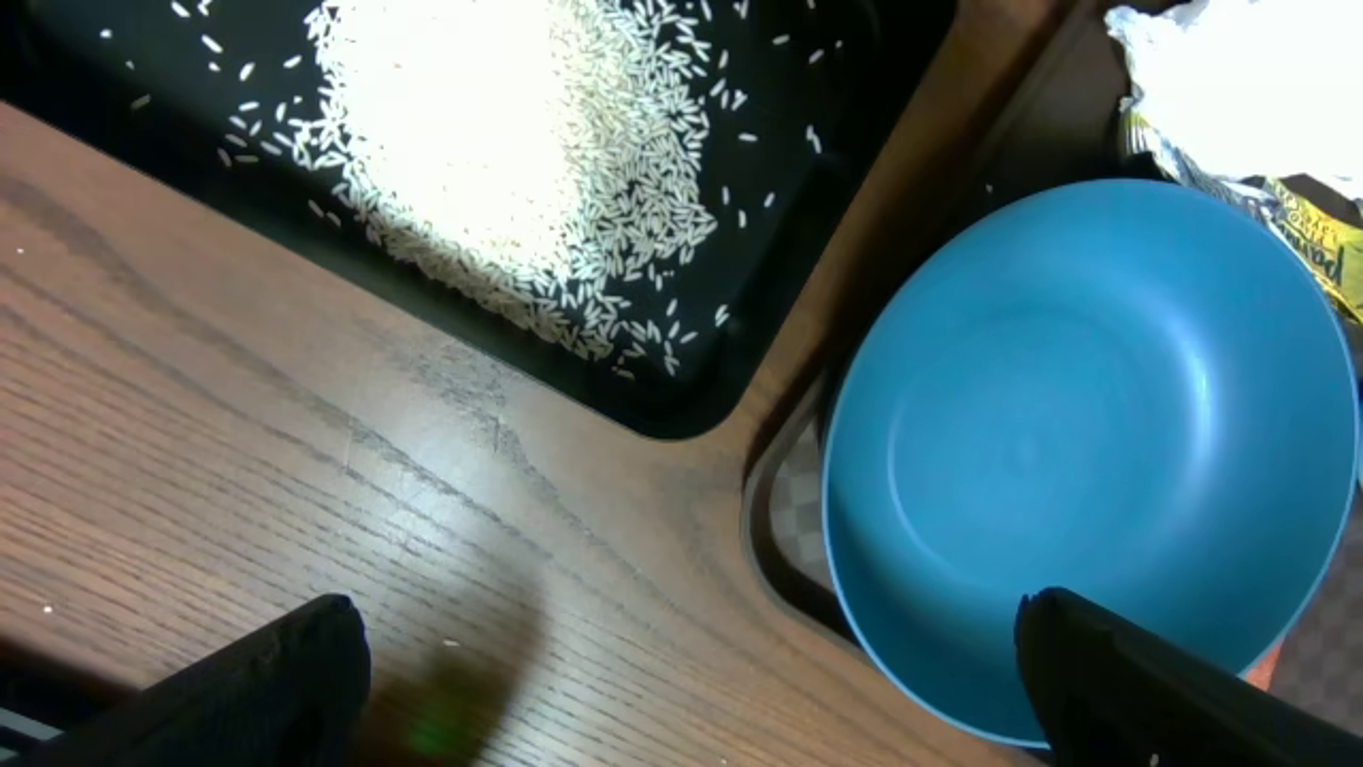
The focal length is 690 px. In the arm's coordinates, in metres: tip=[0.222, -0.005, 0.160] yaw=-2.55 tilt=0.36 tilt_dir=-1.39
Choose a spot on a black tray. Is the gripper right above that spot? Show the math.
Black tray: at (69, 82)
Where the gripper would land: (619, 427)
Offset right in the image ~ -0.176 m
Offset up in the image ~ 0.113 m
Image right, in the arm's axes = (cos(yaw), sin(yaw)) = (cos(-2.55), sin(-2.55)) = (-0.830, -0.558)
Image up, in the arm's axes = (-sin(yaw), cos(yaw)) = (0.558, -0.830)
Move = offset right * image right + offset up * image up = -0.176 * (-0.830, -0.558) + 0.113 * (0.558, -0.830) = (0.209, 0.004) m
Target = tip + move = (0.222, -0.005) + (0.209, 0.004) = (0.431, -0.001) m
Distance to move = sqrt(0.209**2 + 0.004**2) = 0.209 m
Lined up (within 0.02 m)? 0.209 >= 0.02, so no
